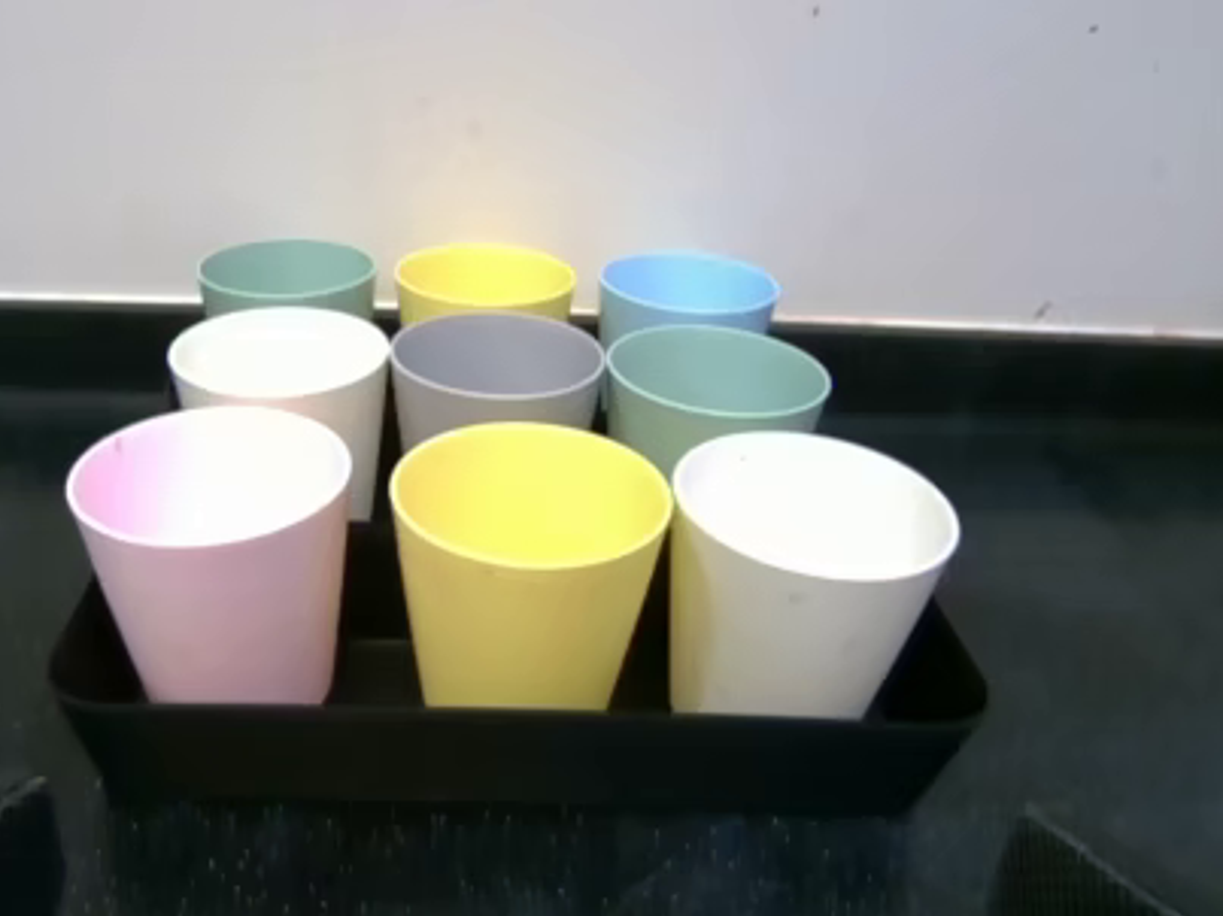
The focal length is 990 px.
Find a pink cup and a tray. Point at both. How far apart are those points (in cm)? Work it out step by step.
Pink cup: at (223, 553), depth ≈ 24.5 cm
Tray: at (499, 747), depth ≈ 26.5 cm
Gap in the image plane ≈ 8.7 cm
Depth gap = 26.5 - 24.5 = 2.0 cm
Straight-line distance = √(gap in the image plane² + depth gap²) = √(8.7² + 2.0²) = 8.9 cm
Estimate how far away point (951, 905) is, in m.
0.26
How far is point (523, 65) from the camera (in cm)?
41.5
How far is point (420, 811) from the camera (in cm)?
28.1
